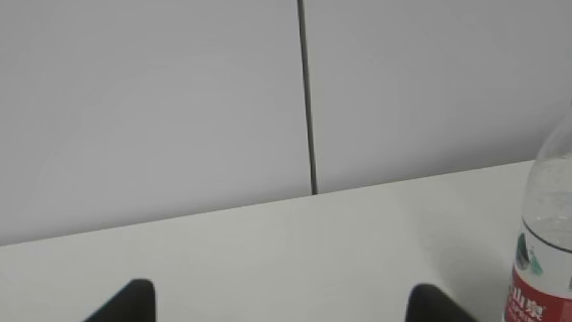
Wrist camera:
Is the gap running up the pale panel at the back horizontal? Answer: No, the gap in the panel is close to vertical.
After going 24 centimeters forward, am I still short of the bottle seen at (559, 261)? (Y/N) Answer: N
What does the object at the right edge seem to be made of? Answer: Clear plastic.
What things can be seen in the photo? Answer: A labelled bottle, a white surface, a pale grey panel and two dark gripper tips.
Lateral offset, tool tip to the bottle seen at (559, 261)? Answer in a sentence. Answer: Seen from the wrist camera, the bottle seen at (559, 261) is offset from the fingertips by 16.3 centimeters right.
